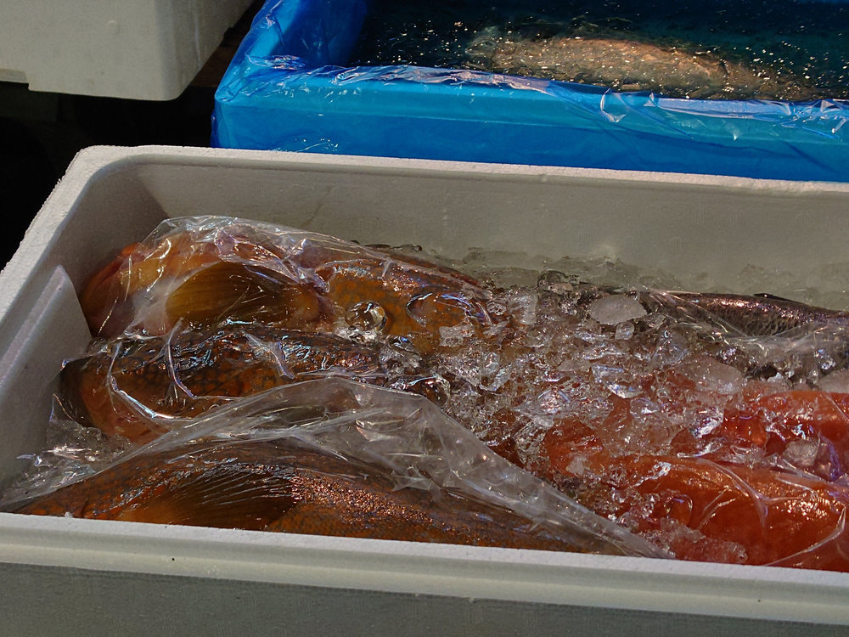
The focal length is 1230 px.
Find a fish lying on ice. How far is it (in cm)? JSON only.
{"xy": [288, 499], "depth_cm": 60.6}
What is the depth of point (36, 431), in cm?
67.1
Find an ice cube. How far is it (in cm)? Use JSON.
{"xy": [615, 309], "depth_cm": 76.8}
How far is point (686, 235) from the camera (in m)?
0.81
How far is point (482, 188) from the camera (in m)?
0.80
